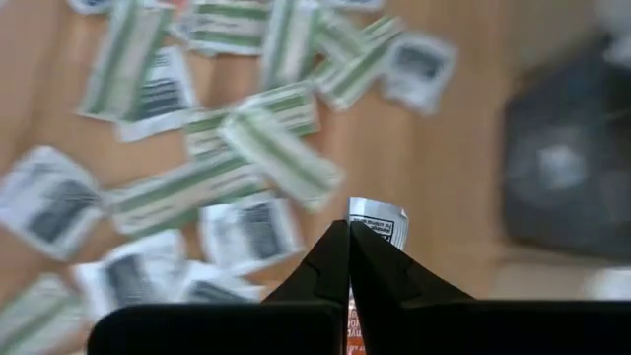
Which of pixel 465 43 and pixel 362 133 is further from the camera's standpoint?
pixel 465 43

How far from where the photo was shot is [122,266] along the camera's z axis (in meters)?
0.18

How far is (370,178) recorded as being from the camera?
0.23m

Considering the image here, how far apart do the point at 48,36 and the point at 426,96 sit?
25.3cm

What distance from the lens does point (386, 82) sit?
23.4 cm

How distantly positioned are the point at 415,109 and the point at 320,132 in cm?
7.6

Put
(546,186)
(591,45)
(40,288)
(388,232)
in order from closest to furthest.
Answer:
(388,232) < (40,288) < (546,186) < (591,45)

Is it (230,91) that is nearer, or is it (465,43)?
(230,91)

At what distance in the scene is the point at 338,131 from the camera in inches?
8.86

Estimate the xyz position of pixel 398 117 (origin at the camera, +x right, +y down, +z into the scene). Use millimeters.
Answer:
(57, -44, 236)

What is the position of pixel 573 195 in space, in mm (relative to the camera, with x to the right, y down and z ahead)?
(202, 15, 253)

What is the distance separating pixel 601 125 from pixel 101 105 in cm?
38.2

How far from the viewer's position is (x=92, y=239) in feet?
0.61

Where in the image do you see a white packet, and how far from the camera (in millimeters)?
(375,219), 106 millimeters

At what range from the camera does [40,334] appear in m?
0.17

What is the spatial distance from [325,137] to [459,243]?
125 mm

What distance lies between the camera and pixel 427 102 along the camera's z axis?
240mm

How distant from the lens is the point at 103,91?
19.7 cm
